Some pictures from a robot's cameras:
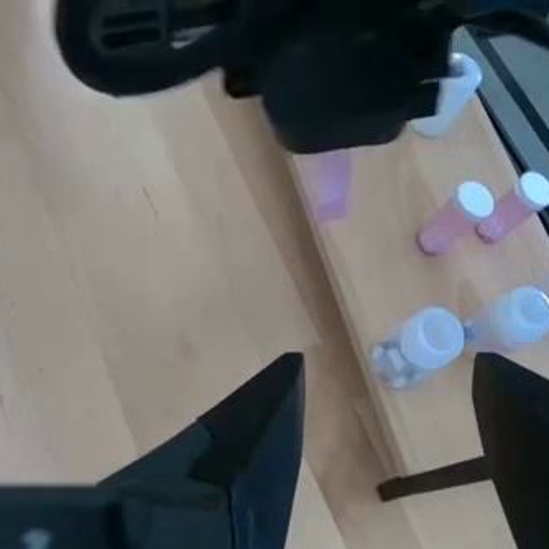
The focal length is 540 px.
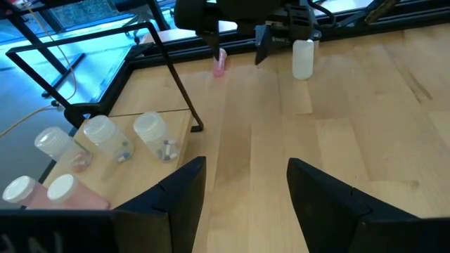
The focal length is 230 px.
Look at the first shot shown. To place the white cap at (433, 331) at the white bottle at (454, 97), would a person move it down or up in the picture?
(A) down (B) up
B
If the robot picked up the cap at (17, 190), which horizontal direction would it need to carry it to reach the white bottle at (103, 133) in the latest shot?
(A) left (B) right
B
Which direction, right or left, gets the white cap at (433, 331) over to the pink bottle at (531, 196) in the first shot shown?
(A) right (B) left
A
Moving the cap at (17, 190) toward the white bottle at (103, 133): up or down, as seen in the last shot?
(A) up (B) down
A
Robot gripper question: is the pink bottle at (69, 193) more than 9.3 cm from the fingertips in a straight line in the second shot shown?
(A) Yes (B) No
A
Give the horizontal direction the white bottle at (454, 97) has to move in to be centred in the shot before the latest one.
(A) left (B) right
A
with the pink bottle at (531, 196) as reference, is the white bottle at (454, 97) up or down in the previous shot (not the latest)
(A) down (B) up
B
